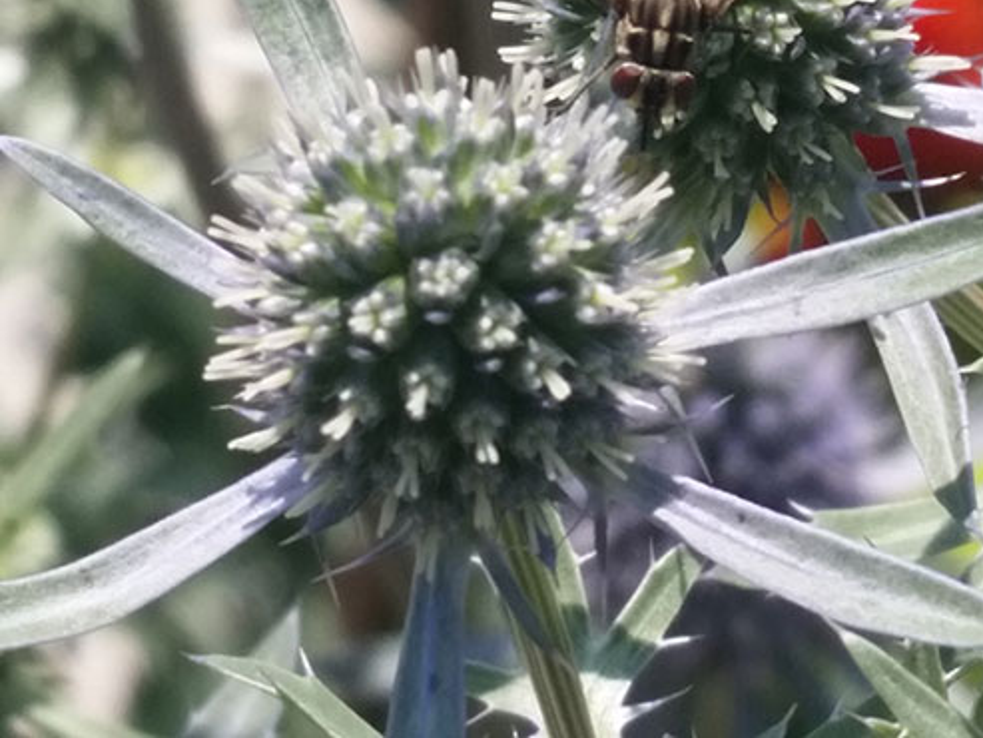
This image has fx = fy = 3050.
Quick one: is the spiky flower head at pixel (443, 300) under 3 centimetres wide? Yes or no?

Yes

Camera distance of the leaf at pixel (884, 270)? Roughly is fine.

Approx. 10 centimetres

